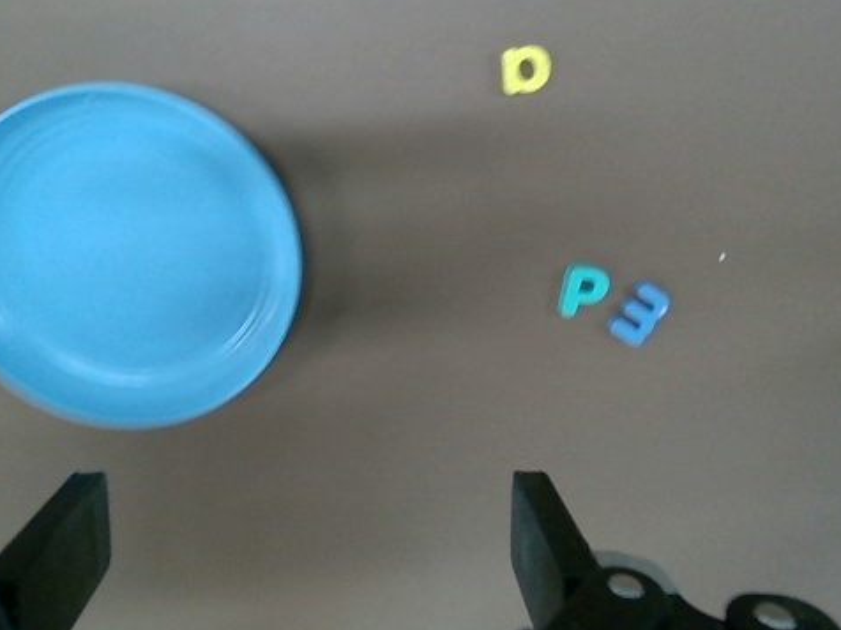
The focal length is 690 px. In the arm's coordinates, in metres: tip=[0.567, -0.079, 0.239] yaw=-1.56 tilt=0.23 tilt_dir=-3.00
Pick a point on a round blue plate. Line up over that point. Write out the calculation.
Round blue plate: pixel (117, 253)
Going straight down, the gripper lands at: (322, 206)
Offset right in the picture ≈ -0.118 m
Offset up in the picture ≈ -0.022 m
Picture right, in the arm's axes = (cos(yaw), sin(yaw)) = (cos(-1.56), sin(-1.56)) = (0.011, -1.000)
Picture up, in the arm's axes = (-sin(yaw), cos(yaw)) = (1.000, 0.011)
Move = offset right * picture right + offset up * picture up = -0.118 * (0.011, -1.000) + (-0.022) * (1.000, 0.011) = (-0.023, 0.118) m
Target = tip + move = (0.567, -0.079) + (-0.023, 0.118) = (0.544, 0.039) m
Length of the move = sqrt((-0.023)^2 + 0.118^2) = 0.120 m
Lined up before the move (within 0.02 m)? 0.120 >= 0.02, so no
